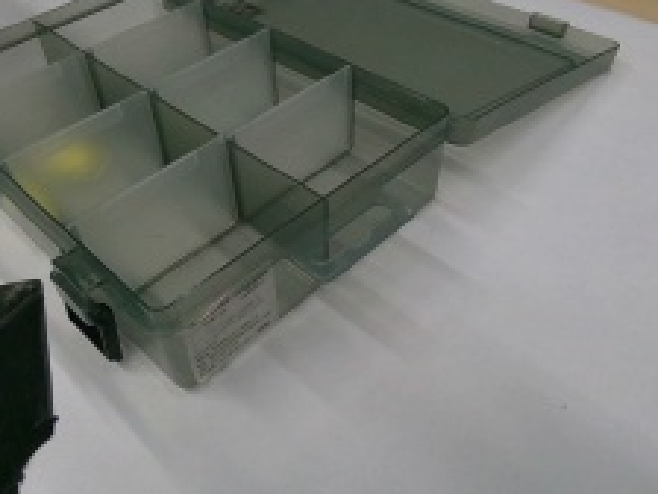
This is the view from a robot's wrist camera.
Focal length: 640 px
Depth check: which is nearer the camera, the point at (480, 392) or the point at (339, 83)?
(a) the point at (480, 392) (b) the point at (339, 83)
(a) the point at (480, 392)
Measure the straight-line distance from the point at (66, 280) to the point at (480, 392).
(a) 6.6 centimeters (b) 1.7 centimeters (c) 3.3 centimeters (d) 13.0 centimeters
(d) 13.0 centimeters
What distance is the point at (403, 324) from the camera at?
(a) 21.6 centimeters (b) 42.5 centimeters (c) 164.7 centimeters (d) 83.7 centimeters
(a) 21.6 centimeters
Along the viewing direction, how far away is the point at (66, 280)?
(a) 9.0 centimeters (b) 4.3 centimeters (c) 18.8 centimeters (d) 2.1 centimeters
(c) 18.8 centimeters
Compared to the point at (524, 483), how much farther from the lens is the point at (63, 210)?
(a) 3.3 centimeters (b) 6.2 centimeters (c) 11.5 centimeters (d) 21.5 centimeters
(b) 6.2 centimeters
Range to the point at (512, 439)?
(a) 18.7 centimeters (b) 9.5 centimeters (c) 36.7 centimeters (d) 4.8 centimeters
(a) 18.7 centimeters
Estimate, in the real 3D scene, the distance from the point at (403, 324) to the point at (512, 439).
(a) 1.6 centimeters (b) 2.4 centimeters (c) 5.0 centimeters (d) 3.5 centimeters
(c) 5.0 centimeters
